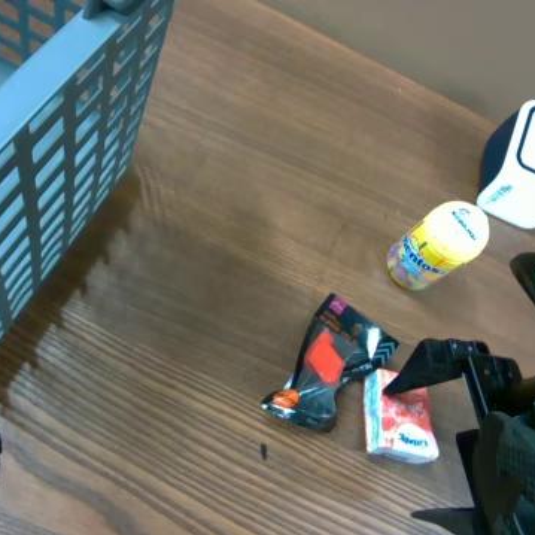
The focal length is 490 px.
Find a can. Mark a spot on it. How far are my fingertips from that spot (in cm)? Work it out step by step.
Where the fingertips would meet: at (229, 440), depth ≈ 9.5 cm
Can: at (444, 240), depth ≈ 43.8 cm
Ahead = object depth − fingertip depth = 43.8 − 9.5 = 34.3 cm
Right of the fingertips ≈ 19.2 cm
Down from the fingertips ≈ -6.0 cm
Total distance = √(ahead² + right² + down²) = √(34.3² + 19.2² + (-6.0)²) = 39.8 cm
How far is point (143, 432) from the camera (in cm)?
38.9
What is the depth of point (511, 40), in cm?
60.0
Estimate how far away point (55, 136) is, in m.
0.237
